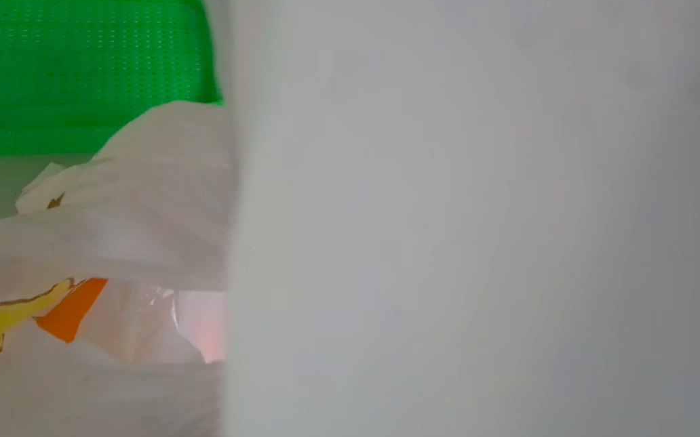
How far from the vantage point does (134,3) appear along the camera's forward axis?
1.424 feet

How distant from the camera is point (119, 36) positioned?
412mm

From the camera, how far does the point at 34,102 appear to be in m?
0.356

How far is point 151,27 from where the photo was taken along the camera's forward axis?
0.428m

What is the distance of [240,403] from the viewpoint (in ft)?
0.484

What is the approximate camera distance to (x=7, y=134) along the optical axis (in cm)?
28.4

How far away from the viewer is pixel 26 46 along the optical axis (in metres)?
0.373
